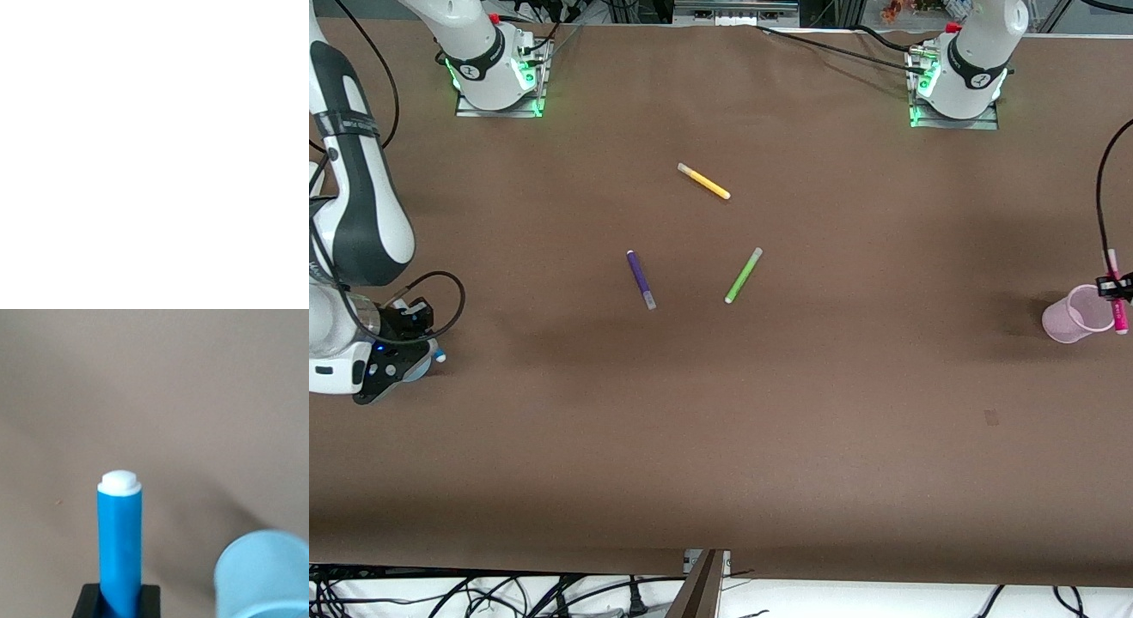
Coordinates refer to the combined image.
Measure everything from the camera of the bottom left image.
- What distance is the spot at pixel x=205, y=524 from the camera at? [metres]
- 0.314 m
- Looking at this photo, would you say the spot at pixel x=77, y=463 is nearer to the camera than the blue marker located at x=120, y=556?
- no
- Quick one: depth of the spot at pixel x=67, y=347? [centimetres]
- 29.1 cm
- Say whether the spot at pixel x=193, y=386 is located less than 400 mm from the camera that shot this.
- yes
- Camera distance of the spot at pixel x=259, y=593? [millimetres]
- 235 mm
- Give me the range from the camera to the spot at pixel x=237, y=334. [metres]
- 0.274 m
